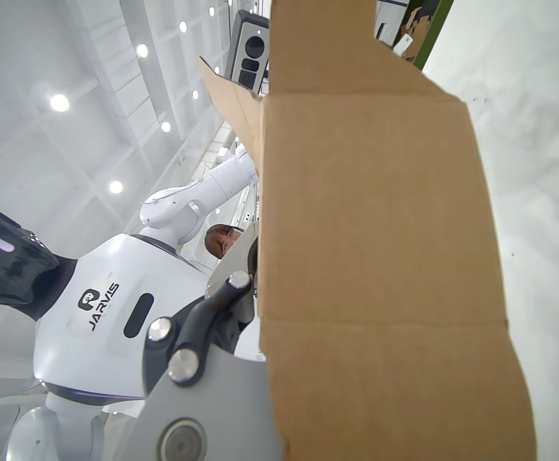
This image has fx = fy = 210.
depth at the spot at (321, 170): 6.2 centimeters.
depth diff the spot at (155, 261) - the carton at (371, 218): 32.4 centimeters.
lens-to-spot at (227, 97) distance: 9.9 centimeters.
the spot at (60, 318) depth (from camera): 28.9 centimeters.
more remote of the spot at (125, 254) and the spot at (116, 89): The spot at (116, 89).
